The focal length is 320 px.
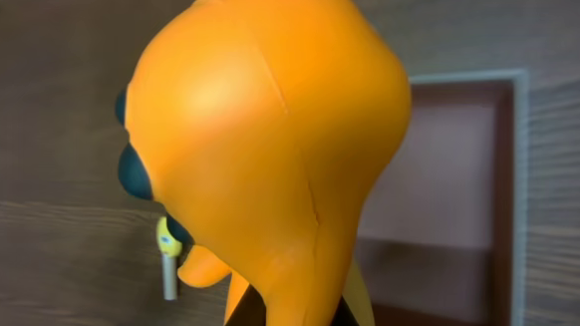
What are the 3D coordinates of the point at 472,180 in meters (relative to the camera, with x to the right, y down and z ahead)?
(0.159, 0.016, 0.279)

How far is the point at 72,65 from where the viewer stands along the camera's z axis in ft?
1.724

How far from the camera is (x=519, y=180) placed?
0.266 m

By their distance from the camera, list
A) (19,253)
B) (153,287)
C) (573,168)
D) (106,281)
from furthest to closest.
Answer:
(19,253) > (106,281) > (153,287) > (573,168)

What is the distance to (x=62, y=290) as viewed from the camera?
1.664 feet

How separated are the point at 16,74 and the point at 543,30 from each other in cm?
78.5

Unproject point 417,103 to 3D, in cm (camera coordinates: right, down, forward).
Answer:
(11.9, -5.6, 30.1)

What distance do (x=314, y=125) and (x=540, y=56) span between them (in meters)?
0.297

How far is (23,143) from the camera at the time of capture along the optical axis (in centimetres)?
57.2

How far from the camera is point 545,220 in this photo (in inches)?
10.14

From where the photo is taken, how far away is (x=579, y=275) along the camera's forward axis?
0.247 meters

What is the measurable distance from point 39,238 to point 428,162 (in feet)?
2.011

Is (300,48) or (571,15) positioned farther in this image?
(571,15)

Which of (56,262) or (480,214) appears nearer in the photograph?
(480,214)

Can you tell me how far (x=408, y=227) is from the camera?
299mm

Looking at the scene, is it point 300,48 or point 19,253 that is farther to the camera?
point 19,253

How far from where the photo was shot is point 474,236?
0.277 metres

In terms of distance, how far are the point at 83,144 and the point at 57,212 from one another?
125mm

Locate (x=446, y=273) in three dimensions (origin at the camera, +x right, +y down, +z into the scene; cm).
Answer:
(14.0, 9.8, 28.4)

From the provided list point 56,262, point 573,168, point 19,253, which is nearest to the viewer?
point 573,168

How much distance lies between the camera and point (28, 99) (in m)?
0.572

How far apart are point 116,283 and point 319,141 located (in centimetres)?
50.1

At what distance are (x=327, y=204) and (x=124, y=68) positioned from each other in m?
0.500
